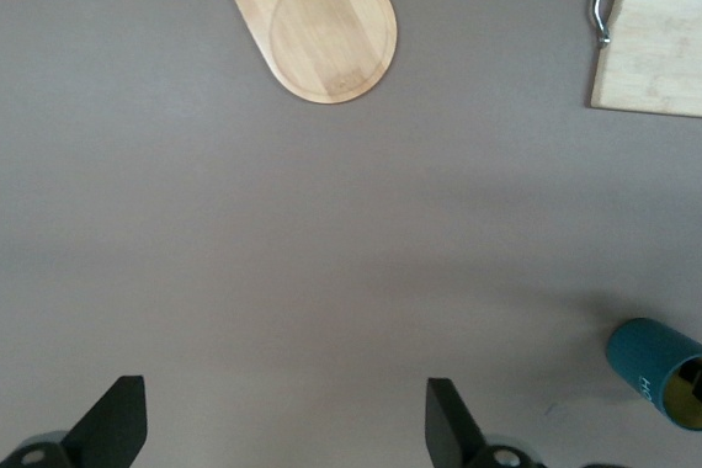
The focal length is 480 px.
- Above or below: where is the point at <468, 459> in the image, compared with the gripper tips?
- In the image, the point at <468, 459> is below the gripper tips.
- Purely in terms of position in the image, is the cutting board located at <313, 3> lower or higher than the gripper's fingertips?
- In the image, the cutting board located at <313, 3> appears higher than the gripper's fingertips.
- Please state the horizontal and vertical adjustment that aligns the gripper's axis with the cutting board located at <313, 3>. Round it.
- Shift 0.01 m to the right and 0.26 m up.
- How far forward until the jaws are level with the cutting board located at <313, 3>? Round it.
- I'd say 0.34 m.
